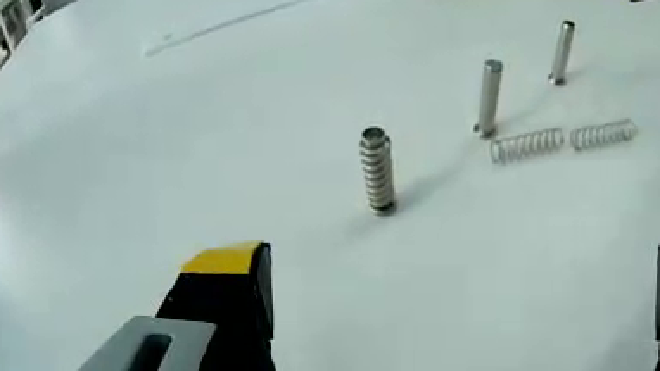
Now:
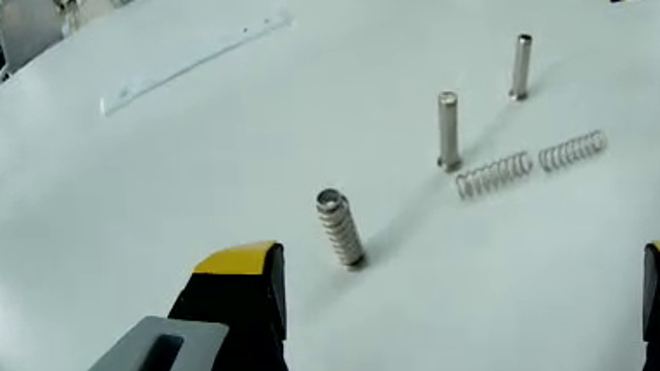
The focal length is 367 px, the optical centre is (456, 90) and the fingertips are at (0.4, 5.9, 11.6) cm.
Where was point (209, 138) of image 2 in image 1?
[251, 85]
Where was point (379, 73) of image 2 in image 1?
[424, 44]
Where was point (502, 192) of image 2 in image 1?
[532, 164]
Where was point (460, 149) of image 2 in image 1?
[497, 119]
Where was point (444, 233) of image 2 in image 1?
[475, 193]
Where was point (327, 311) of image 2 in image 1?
[350, 251]
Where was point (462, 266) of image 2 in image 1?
[487, 224]
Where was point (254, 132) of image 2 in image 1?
[297, 83]
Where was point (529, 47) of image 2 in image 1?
[572, 34]
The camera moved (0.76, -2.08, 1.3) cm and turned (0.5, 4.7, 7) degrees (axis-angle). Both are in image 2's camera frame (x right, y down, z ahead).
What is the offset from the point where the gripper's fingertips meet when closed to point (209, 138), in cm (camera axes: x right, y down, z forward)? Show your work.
In image 1: (251, 85)
Lens distortion: too large to triangulate
Depth ~ 26.8 cm
Right of the camera ~ -21.7 cm
Down from the camera ~ 4.2 cm
From the fingertips = (right, down, depth) - fingertips = (-21.7, 4.2, 26.8) - (0.4, 5.9, 11.6) = (-22.1, -1.7, 15.2) cm
Would closing now pinch that exact spot? no
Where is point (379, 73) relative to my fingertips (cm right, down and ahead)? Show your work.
In image 1: (424, 44)
Lens distortion: small
Without the rotation = (424, 44) rotated by (-0.5, -4.7, -7) degrees = (388, 53)
Shift in y = 53 - 73 = -20 px
Pixels from centre = 53 - 90 = -37 px
Depth = (focal length * move down - pixels from centre * move ahead) / shift = (367 * (-2.08) - (-37) * 1.3) / (-20) = (-763.36 - (-48.1)) / (-20) = -715.26 / (-20) = 35.8 cm
Right of the camera = (x - centre x) * depth / focal length = (379 - 456) * 35.8 / 367 = -7.5 cm
Down from the camera = (y - centre y) * depth / focal length = (73 - 90) * 35.8 / 367 = -1.7 cm
From the fingertips = (right, down, depth) - fingertips = (-7.5, -1.7, 35.8) - (0.4, 5.9, 11.6) = (-7.9, -7.6, 24.2) cm
Would closing now pinch that exact spot? no
